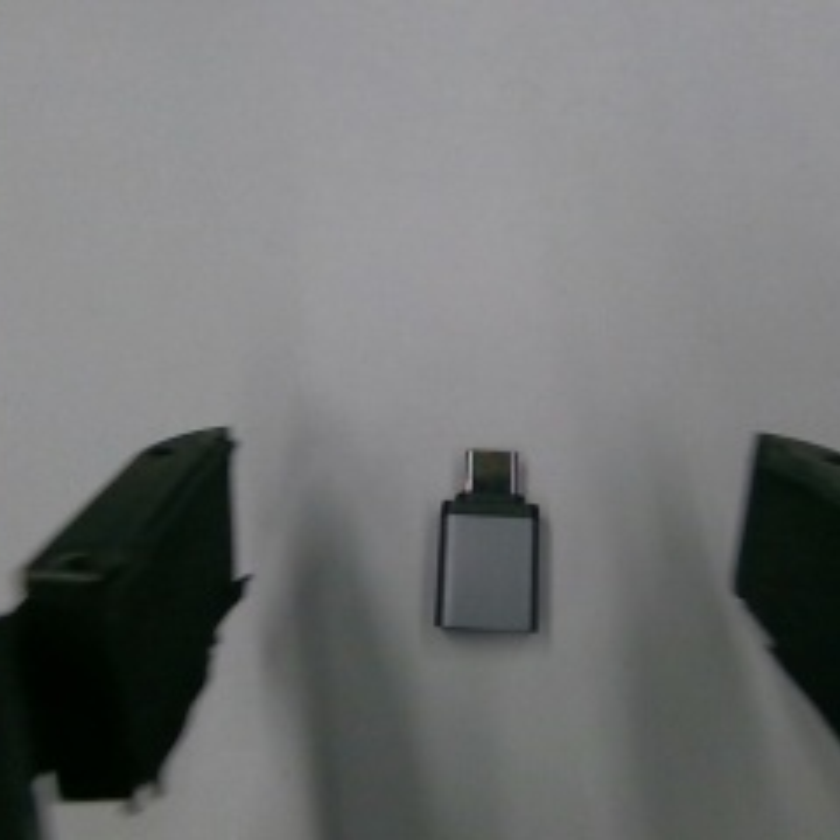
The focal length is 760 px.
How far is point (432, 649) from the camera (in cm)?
11.3
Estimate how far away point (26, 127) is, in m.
0.143
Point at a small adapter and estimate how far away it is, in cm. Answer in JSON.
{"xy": [488, 516], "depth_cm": 11.1}
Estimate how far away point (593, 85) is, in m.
0.138
